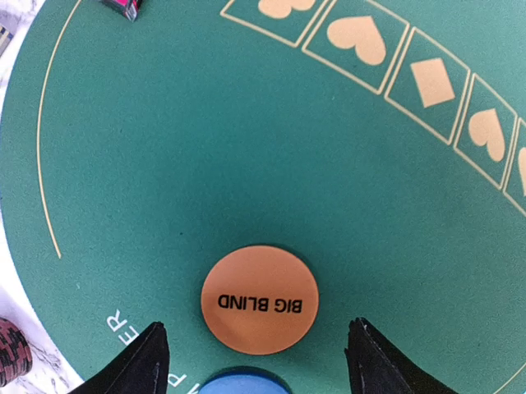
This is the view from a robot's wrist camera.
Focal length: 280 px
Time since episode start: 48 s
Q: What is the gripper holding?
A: nothing
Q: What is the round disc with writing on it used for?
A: marking a poker blind
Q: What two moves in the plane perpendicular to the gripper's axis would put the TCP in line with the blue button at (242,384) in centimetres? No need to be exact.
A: left 1 centimeter and down 4 centimeters
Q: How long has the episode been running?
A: The episode has been running for 48 seconds.
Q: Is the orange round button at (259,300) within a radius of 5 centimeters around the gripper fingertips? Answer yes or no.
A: yes
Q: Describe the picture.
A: A peach-coloured disc reading "BIG BLIND" lies upside down on a green poker mat printed with card suit shapes, with a blue disc partly in view between two dark gripper fingers at the bottom.
